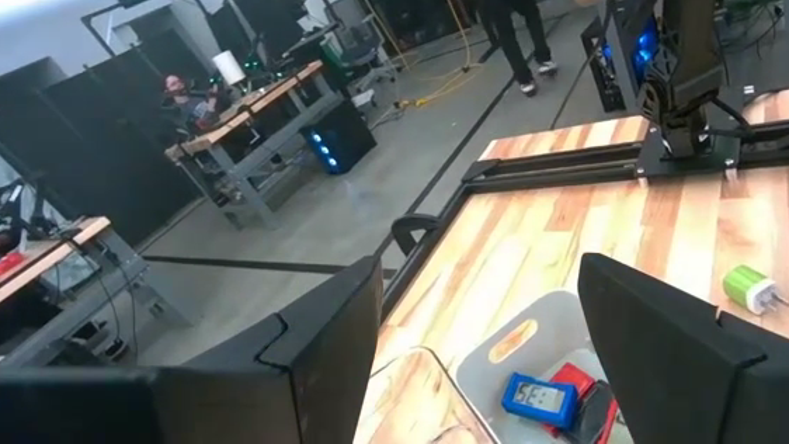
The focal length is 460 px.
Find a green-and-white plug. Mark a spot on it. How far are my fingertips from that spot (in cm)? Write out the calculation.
Where the fingertips would meet: at (487, 275), depth ≈ 11.0 cm
Green-and-white plug: at (753, 288), depth ≈ 42.0 cm
Ahead = object depth − fingertip depth = 42.0 − 11.0 = 31.0 cm
Right of the fingertips ≈ 27.7 cm
Down from the fingertips ≈ 6.8 cm
Straight-line distance = √(ahead² + right² + down²) = √(31.0² + 27.7² + 6.8²) = 42.1 cm
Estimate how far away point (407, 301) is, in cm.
68.2
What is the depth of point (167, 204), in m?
4.399
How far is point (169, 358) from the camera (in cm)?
272.9
